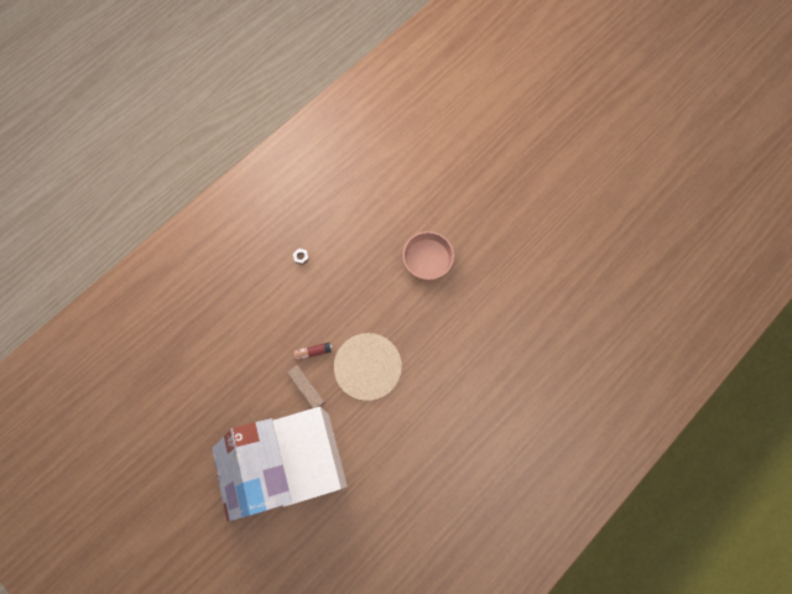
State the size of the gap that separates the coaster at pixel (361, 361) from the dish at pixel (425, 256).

about 3.7 inches

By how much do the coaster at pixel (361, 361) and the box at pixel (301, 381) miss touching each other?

about 1.1 inches

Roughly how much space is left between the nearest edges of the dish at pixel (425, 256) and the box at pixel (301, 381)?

about 7.9 inches

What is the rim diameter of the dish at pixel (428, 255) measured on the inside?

about 2.7 inches

